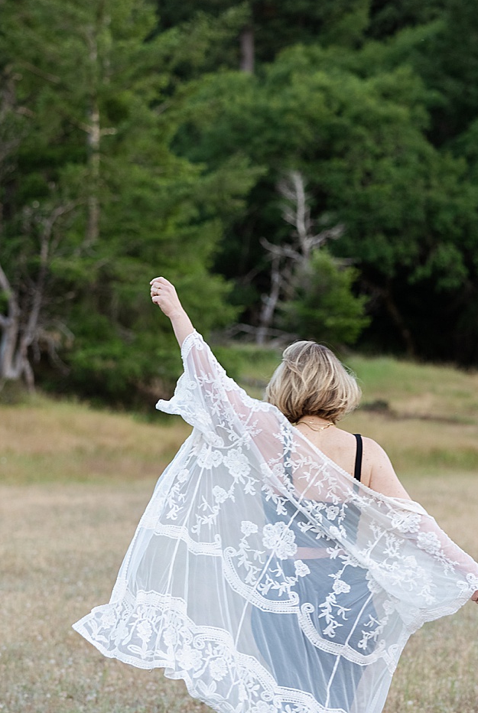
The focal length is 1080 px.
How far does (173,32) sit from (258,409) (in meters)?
27.2

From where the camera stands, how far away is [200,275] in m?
29.1

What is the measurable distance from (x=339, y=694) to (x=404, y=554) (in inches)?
23.9

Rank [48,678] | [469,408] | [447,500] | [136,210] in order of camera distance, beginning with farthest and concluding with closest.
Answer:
[469,408], [136,210], [447,500], [48,678]

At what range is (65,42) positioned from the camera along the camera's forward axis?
27.6 metres

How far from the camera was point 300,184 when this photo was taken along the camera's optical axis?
37408 mm

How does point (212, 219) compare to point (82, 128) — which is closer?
point (82, 128)

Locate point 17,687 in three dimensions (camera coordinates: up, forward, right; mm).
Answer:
(-2020, 6569, -1351)

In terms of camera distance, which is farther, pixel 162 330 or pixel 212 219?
pixel 212 219

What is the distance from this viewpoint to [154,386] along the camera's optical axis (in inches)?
1166

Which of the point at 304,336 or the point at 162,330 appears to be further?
the point at 304,336

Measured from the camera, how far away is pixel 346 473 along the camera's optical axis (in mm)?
4262

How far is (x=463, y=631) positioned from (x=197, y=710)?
2.87 m

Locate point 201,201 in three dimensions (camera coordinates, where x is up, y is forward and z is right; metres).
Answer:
(4.42, 30.64, -1.07)

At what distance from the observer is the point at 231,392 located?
14.2ft

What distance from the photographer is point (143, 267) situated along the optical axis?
2827 cm

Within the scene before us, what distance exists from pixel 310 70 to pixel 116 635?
39852mm

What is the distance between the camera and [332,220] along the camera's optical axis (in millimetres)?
40826

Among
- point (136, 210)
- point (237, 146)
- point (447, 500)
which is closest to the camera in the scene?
point (447, 500)

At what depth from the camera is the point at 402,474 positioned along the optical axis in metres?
21.1

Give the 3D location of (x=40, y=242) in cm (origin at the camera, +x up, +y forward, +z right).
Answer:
(313, 2949, -547)

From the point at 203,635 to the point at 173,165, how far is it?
2709 cm

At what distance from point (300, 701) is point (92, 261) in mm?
24492
